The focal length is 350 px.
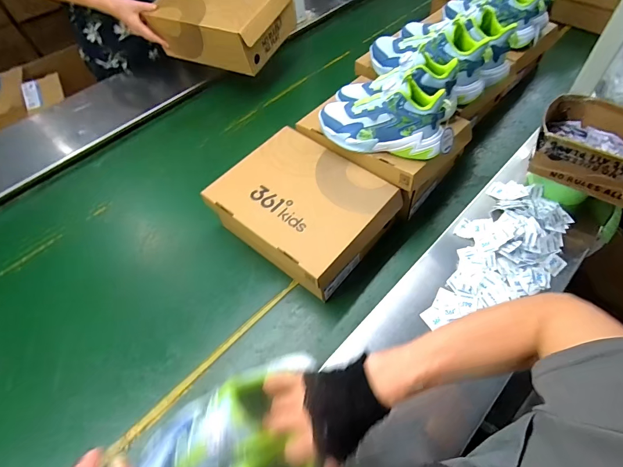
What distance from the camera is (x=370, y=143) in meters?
0.66

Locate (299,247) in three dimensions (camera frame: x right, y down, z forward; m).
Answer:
(-0.018, 0.025, 0.608)

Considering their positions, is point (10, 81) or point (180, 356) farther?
point (10, 81)

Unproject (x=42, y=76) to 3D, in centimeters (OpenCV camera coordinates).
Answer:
(-92.8, -54.8, 133.7)

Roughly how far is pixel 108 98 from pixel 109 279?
25.00 inches

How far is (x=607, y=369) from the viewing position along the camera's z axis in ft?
0.71

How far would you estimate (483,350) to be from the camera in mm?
313

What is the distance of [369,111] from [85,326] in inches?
25.76

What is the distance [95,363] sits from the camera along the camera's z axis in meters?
0.65

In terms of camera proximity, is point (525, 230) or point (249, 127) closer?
point (525, 230)

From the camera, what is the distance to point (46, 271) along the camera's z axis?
0.77m

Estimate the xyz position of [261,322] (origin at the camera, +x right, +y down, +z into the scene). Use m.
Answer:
(-0.091, 0.166, 0.673)

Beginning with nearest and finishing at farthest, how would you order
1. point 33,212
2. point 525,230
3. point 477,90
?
point 525,230 < point 477,90 < point 33,212

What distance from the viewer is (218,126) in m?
0.99

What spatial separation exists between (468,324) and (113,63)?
4.027 ft

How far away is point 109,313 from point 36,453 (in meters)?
0.23

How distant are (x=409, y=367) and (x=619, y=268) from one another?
1.01 m

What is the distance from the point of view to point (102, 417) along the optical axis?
61.2 cm

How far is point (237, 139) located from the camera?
3.192 ft

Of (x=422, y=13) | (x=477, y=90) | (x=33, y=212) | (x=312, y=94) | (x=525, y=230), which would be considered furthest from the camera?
(x=422, y=13)

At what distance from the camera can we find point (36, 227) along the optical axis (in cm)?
83.7

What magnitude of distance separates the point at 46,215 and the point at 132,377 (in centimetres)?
46.5

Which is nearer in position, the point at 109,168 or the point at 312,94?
the point at 109,168
